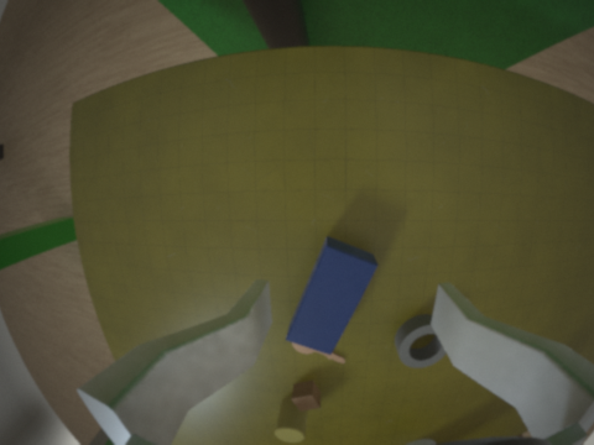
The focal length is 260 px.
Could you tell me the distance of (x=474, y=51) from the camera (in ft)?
1.549

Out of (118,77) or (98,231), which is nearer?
(98,231)

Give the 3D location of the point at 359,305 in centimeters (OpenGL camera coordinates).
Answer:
(5.3, -7.3, -21.6)

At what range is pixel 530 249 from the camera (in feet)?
0.604

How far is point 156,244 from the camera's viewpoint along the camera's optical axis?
0.231m

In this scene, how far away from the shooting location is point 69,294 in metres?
1.384

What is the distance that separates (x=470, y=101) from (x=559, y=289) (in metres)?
0.241

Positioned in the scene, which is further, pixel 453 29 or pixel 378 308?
pixel 453 29

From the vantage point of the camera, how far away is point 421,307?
210 mm

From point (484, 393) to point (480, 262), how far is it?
0.654 feet

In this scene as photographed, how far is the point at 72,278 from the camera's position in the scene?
134.3 cm

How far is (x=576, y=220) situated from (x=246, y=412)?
0.449 metres

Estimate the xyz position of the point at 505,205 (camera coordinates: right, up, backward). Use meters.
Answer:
(0.184, 0.015, -0.181)

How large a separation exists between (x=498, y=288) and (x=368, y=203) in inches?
6.29

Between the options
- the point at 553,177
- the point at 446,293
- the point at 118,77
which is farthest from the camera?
the point at 118,77

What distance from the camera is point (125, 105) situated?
0.209 metres

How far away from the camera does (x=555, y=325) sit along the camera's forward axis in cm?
19.4

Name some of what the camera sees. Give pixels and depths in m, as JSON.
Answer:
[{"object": "cylinder", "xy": [291, 422], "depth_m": 0.211}, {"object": "block", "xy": [331, 296], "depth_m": 0.189}]
